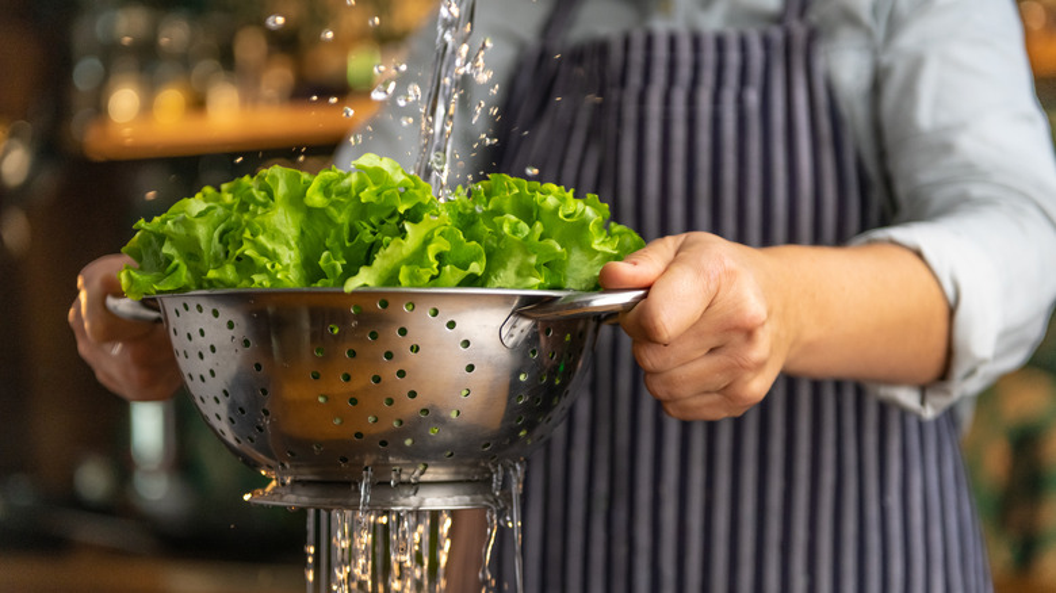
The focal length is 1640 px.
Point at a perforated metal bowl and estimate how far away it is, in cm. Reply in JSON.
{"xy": [383, 382], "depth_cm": 77.6}
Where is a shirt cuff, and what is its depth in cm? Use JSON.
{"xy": [965, 316], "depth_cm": 100.3}
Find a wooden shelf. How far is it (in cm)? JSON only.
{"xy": [226, 130], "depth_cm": 227.4}
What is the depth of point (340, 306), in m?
0.762
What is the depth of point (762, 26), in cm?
128.4
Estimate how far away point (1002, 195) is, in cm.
106.5
